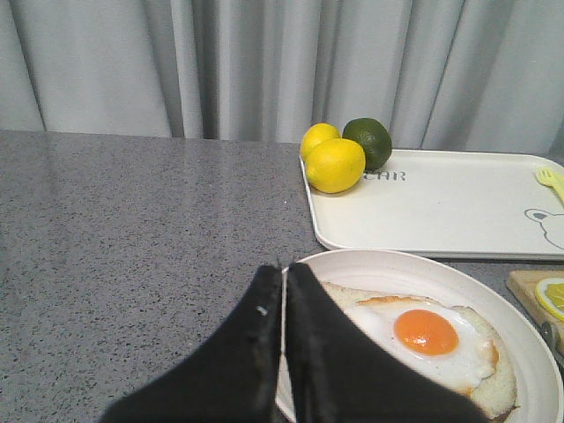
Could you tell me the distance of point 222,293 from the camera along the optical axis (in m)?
0.364

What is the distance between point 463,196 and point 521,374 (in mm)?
286

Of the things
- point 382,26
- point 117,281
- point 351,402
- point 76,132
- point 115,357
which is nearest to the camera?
point 351,402

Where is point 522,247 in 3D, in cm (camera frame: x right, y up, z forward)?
(24.6, -5.7, 44.8)

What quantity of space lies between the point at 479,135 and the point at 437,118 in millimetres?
110

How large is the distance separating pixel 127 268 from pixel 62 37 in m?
0.422

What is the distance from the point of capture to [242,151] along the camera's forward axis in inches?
25.61

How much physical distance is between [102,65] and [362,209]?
435mm

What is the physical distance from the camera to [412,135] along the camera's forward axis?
70.3cm

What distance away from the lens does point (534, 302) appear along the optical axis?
35.5 centimetres

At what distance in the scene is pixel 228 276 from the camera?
0.385 metres

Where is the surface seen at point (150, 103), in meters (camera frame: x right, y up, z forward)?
(-0.204, 0.136, 0.667)

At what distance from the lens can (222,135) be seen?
0.720 m

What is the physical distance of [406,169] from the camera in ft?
2.022

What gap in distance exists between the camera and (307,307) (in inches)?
3.63

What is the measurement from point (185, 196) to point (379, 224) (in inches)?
8.94

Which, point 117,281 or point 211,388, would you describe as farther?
point 117,281

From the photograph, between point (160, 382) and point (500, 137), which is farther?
point (500, 137)

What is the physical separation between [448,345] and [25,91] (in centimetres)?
66.5

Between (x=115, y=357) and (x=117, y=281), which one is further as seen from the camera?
(x=117, y=281)

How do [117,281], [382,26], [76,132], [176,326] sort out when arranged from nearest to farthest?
[176,326] → [117,281] → [382,26] → [76,132]

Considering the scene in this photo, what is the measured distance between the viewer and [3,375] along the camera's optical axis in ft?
0.922

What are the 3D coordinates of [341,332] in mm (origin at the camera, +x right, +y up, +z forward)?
(11, -27, 82)
